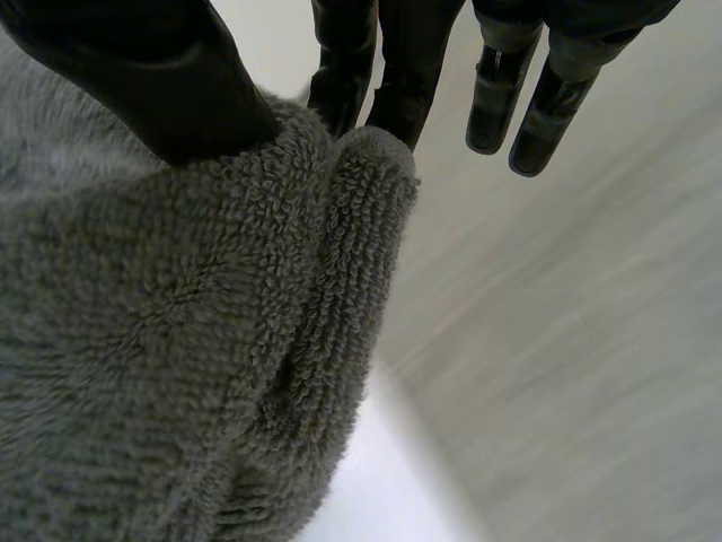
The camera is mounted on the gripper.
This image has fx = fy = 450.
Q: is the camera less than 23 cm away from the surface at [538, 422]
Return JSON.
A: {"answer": false}
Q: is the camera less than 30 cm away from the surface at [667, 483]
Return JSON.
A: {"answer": false}
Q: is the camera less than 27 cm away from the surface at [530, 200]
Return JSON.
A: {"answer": false}
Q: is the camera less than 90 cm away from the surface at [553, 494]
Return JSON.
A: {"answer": true}
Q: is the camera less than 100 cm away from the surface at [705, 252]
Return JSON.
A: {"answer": true}
